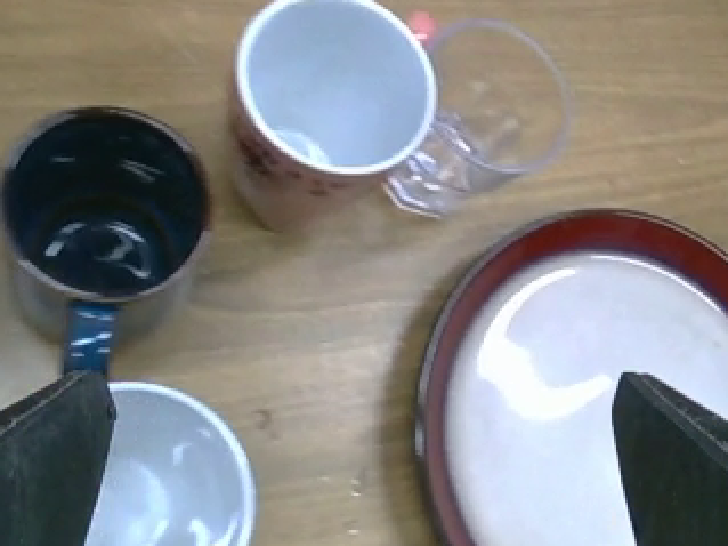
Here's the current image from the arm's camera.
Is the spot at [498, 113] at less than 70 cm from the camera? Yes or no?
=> Yes.
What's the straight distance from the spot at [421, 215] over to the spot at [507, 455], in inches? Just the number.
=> 4.3
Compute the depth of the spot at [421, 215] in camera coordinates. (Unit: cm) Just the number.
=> 39.3
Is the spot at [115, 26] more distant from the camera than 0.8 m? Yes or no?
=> No.
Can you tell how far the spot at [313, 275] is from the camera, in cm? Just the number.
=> 37.1
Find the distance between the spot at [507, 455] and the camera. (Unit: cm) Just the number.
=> 37.2
